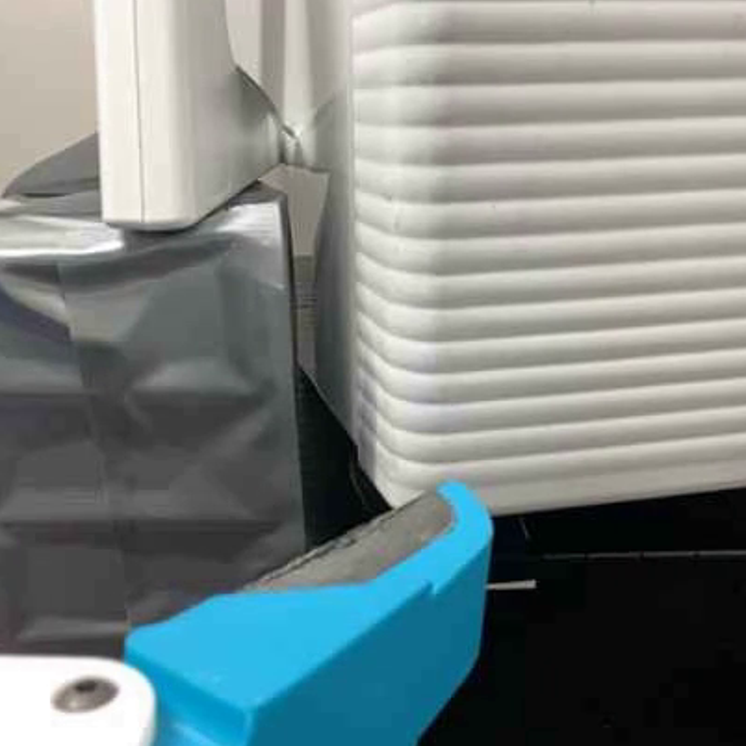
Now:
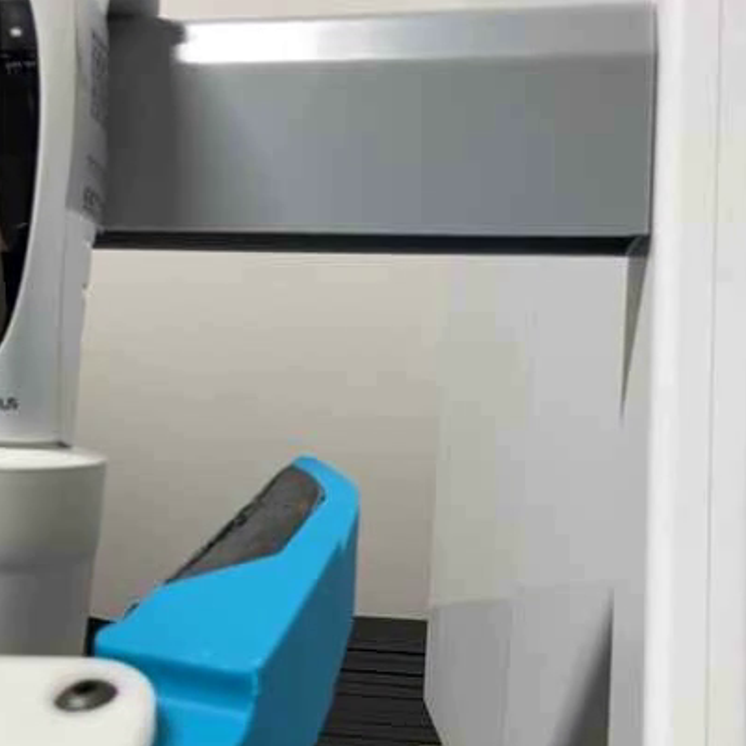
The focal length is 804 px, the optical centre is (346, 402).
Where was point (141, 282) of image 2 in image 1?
out of view
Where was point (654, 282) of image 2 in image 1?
out of view
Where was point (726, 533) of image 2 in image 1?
out of view
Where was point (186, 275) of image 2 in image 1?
out of view
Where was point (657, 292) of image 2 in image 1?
out of view
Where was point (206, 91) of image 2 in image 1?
out of view
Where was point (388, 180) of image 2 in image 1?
out of view
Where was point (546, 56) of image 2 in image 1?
out of view
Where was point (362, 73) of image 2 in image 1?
out of view
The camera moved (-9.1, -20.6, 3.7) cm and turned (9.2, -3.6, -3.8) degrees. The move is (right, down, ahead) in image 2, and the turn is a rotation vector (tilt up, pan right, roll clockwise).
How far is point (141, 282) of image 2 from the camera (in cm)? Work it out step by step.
In image 1: out of view, so can't triangulate
Depth by eye ≈ 78.8 cm
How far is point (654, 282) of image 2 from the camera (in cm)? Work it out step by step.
In image 1: out of view, so can't triangulate
Depth by eye ≈ 15.7 cm
